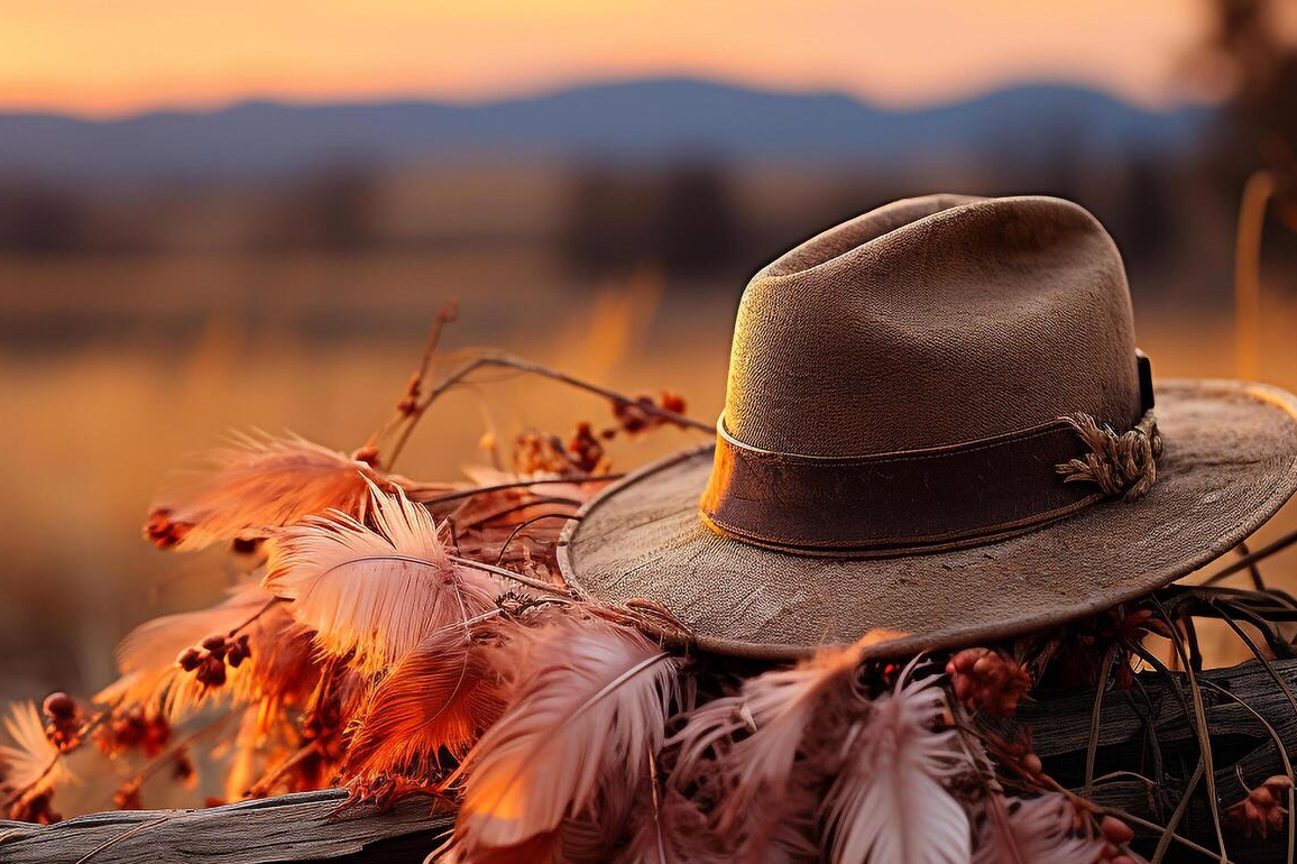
The distance between the camera and the hat brim near (956, 582) comes out to 688 mm.
From the image, the width of the braided hat band near (929, 487) is estimated at 45 mm.
From where the picture was taken, the pink feather near (900, 839) is about 591 mm away.
Tip to tip, the braided hat band near (929, 487) measures about 206 mm.
